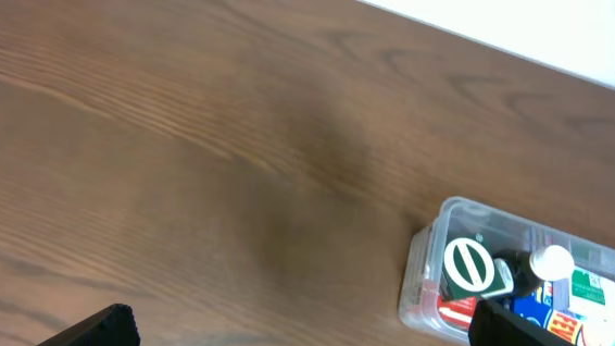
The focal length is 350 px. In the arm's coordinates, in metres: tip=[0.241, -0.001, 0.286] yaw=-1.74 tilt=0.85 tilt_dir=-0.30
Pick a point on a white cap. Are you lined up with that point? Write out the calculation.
White cap: at (551, 261)
Where the gripper would land if lowered straight down: (249, 333)
Error right in the image ≈ 0.266 m
Error up in the image ≈ 0.062 m
Image right, in the arm's axes = (cos(yaw), sin(yaw)) = (cos(-1.74), sin(-1.74)) = (-0.168, -0.986)
Image up, in the arm's axes = (-sin(yaw), cos(yaw)) = (0.986, -0.168)
Move = error right × image right + error up × image up = 0.266 × (-0.168, -0.986) + 0.062 × (0.986, -0.168) = (0.016, -0.273) m
New position = tip + move = (0.241, -0.001) + (0.016, -0.273) = (0.257, -0.274) m
Distance to move = √(0.016² + (-0.273)²) = 0.273 m
Lined up (within 0.02 m)? 0.273 ≥ 0.02, so no
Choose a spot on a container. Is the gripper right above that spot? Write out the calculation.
Container: at (469, 219)
Where the gripper would land if lowered straight down: (249, 333)
Error right in the image ≈ 0.215 m
Error up in the image ≈ 0.111 m
Image right, in the arm's axes = (cos(yaw), sin(yaw)) = (cos(-1.74), sin(-1.74)) = (-0.168, -0.986)
Image up, in the arm's axes = (-sin(yaw), cos(yaw)) = (0.986, -0.168)
Move = error right × image right + error up × image up = 0.215 × (-0.168, -0.986) + 0.111 × (0.986, -0.168) = (0.073, -0.231) m
New position = tip + move = (0.241, -0.001) + (0.073, -0.231) = (0.314, -0.232) m
Distance to move = √(0.073² + (-0.231)²) = 0.242 m
Lined up (within 0.02 m)? 0.242 ≥ 0.02, so no
